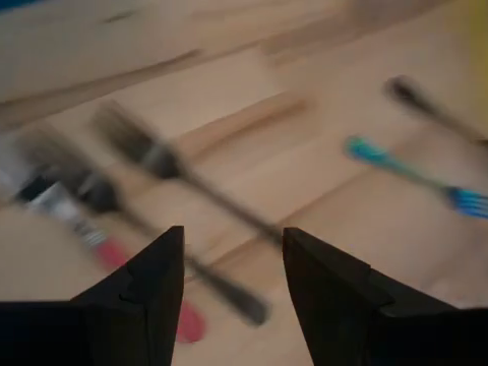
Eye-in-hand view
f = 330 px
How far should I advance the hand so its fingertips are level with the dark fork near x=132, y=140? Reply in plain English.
Depth-wise, along the approach, the dark fork near x=132, y=140 lies in front of the fingers by 0.124 metres.
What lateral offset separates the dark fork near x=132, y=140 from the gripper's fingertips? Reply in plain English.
Relative to the jaws, the side-to-side position of the dark fork near x=132, y=140 is 0.064 metres to the left.
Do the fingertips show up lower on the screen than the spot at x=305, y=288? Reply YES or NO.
NO.
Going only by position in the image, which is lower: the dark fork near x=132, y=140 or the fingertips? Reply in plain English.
The fingertips are lower in the image.
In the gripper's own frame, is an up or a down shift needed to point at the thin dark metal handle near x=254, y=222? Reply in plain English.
To aim directly at the thin dark metal handle near x=254, y=222, the end effector must shift, in its own frame, down.
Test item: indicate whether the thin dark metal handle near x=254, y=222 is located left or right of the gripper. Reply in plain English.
The side of the gripper that the thin dark metal handle near x=254, y=222 is on is the right.
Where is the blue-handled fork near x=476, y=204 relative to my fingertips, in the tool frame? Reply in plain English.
Using the gripper's own axes, the move from the fingertips to the blue-handled fork near x=476, y=204 is 0.288 metres to the right, 0.090 metres down and 0.242 metres forward.
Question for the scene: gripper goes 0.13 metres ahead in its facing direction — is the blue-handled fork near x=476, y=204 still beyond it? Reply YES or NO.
YES
